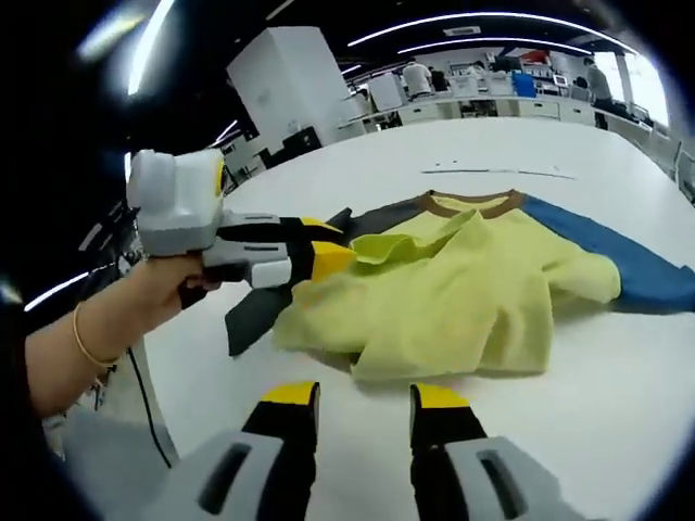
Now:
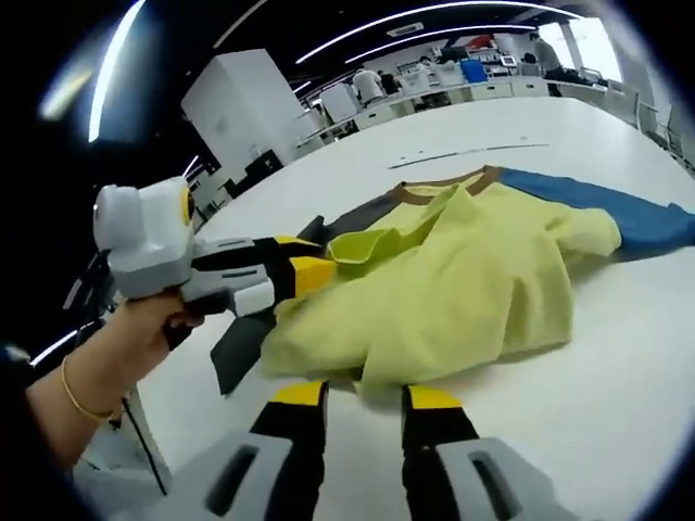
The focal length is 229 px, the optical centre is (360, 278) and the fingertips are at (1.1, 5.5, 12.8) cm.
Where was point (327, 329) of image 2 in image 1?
[336, 315]
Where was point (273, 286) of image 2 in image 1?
[291, 265]
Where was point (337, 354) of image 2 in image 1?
[341, 339]
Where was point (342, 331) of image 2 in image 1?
[349, 320]
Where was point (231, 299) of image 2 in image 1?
[249, 270]
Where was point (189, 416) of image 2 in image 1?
[194, 372]
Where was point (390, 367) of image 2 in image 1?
[383, 360]
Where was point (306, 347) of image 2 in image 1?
[315, 328]
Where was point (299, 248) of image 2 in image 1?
[322, 231]
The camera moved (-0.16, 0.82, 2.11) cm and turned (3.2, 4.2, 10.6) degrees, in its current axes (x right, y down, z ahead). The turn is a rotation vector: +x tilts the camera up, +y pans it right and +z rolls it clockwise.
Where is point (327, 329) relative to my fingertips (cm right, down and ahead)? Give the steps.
Match in image 1: (336, 315)
Lens distortion: small
With the camera's turn undone = (336, 315) rotated by (-3.2, -4.2, -10.6) degrees = (327, 334)
Shift in y = 334 − 329 = 5 px, too small to triangulate
Depth by eye ≈ 15.3 cm
Right of the camera = (x − centre x) × depth / focal length = (327 − 360) × 15.3 / 229 = -2.2 cm
Down from the camera = (y − centre y) × depth / focal length = (329 − 278) × 15.3 / 229 = 3.4 cm
Offset = (right, down, depth) − fingertips = (-2.2, 3.4, 15.3) − (1.1, 5.5, 12.8) = (-3.3, -2.1, 2.5) cm
Between the fingers? no
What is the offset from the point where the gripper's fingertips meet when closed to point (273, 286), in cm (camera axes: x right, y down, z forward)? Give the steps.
Match in image 1: (291, 265)
Lens distortion: small
With the camera's turn undone = (291, 265) rotated by (-3.2, -4.2, -10.6) degrees = (272, 292)
Shift in y = 292 − 286 = 6 px, too small to triangulate
Depth by eye ≈ 15.0 cm
Right of the camera ≈ -6.0 cm
Down from the camera ≈ 0.5 cm
Offset = (right, down, depth) − fingertips = (-6.0, 0.5, 15.0) − (1.1, 5.5, 12.8) = (-7.1, -5.0, 2.2) cm
Between the fingers? no
